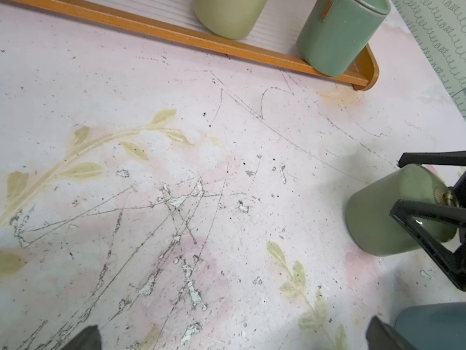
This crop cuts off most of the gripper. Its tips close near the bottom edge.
**Question:** Check the distance from my fingertips to the green canister at column 385, row 208.
Options: 6.3 inches | 9.0 inches
**Answer:** 9.0 inches

